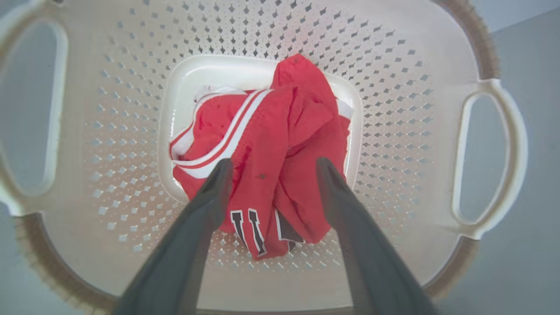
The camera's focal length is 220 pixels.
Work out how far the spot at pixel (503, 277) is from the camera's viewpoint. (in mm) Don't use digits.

Three hundred thirty-six millimetres.

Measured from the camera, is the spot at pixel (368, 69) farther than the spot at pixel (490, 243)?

No.

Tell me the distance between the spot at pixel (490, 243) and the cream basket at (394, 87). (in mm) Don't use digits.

Three hundred twenty-eight millimetres.

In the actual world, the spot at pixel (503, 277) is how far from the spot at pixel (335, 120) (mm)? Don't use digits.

Four hundred twenty-one millimetres.

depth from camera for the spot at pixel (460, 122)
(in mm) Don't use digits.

One hundred seventy-one millimetres.

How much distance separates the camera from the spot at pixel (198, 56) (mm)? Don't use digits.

Two hundred fifty-three millimetres.

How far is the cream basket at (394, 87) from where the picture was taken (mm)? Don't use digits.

Two hundred twenty-seven millimetres.

